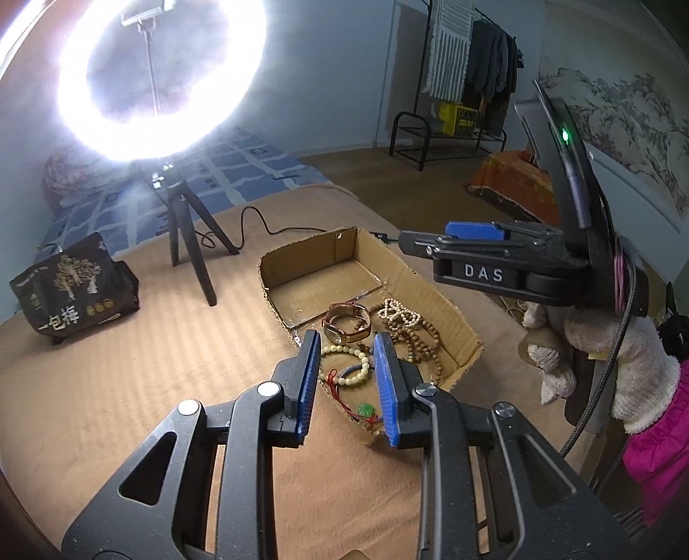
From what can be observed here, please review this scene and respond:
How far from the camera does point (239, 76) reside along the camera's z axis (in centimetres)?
22.1

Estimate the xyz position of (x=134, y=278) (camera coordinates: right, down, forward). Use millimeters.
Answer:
(-353, 12, 340)

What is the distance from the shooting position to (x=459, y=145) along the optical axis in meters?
2.41

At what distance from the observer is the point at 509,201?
1.36 meters

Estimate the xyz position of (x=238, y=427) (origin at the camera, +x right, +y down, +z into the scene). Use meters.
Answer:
(-0.030, 0.043, 0.060)

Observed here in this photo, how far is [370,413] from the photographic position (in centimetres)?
25.0

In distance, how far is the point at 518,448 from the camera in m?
0.05

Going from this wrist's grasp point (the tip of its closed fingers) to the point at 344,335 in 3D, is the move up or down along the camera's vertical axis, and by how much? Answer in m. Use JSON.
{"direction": "down", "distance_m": 0.039}

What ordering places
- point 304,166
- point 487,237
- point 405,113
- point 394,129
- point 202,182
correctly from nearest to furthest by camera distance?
1. point 487,237
2. point 202,182
3. point 304,166
4. point 405,113
5. point 394,129

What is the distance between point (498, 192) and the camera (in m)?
1.39

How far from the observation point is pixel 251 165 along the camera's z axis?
79.1cm

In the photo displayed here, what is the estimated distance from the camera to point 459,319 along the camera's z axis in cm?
29.0

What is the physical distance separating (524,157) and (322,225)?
1707 millimetres

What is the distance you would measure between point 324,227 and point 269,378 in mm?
320

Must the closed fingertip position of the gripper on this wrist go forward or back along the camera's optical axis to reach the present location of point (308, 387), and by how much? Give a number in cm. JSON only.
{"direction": "back", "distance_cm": 4.6}

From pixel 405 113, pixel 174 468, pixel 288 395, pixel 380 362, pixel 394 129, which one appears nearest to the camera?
pixel 174 468

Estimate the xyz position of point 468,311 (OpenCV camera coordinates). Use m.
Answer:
(0.194, 0.063, 0.383)

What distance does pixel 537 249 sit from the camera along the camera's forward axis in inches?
4.44

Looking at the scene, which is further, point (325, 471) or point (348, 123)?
point (348, 123)

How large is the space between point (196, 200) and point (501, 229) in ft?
1.23

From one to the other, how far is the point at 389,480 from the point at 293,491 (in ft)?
0.32

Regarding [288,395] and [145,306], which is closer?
[288,395]

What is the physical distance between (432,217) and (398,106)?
4.330ft

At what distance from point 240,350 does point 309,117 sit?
1749 mm

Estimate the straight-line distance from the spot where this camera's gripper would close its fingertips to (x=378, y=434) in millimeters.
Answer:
117

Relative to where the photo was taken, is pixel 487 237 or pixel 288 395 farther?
pixel 487 237

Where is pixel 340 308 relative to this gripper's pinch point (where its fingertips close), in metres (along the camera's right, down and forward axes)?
(-0.006, 0.013, 0.210)
